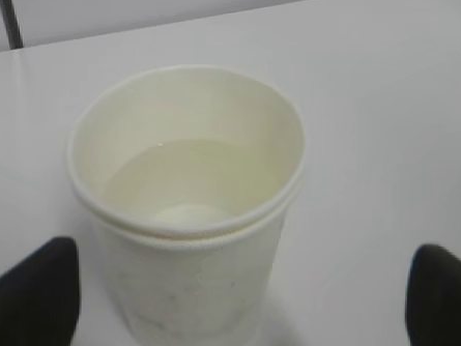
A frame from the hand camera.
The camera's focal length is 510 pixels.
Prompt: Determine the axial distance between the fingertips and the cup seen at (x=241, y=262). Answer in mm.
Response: 15 millimetres in the pointing direction.

